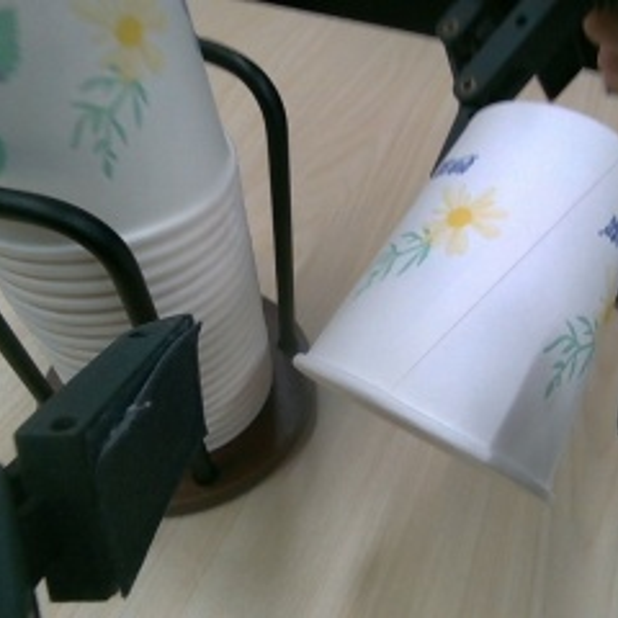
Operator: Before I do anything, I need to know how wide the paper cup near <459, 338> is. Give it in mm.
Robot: ~51 millimetres
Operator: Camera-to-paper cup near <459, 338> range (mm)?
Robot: ~110 millimetres
